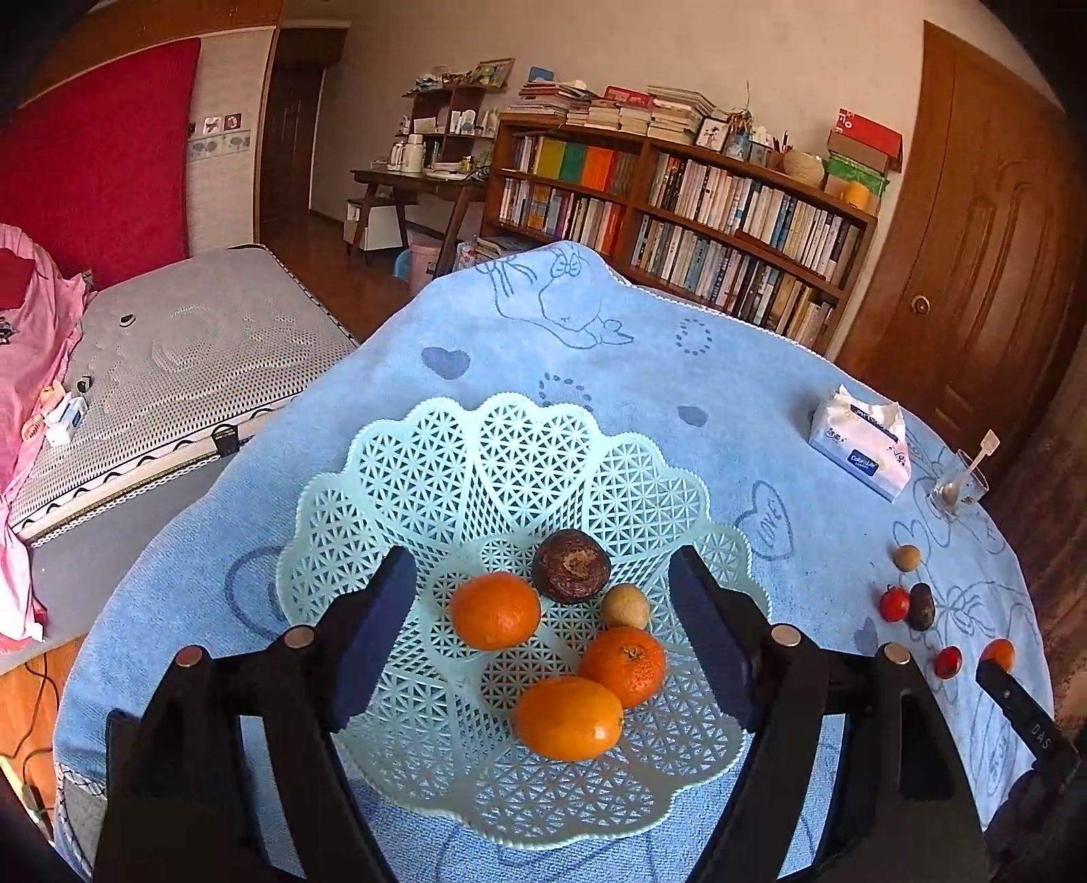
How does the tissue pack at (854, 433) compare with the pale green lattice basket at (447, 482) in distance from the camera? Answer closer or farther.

farther

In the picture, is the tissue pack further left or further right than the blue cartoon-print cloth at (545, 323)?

right

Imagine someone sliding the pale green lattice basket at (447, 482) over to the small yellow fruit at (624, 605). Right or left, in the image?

right

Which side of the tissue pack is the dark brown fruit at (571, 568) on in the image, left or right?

left

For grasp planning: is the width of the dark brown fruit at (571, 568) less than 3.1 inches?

Yes.

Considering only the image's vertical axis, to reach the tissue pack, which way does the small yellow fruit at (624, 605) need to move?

up

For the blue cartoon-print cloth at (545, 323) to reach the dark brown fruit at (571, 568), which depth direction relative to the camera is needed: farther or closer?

closer

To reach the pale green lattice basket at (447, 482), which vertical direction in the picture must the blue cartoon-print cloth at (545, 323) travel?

down

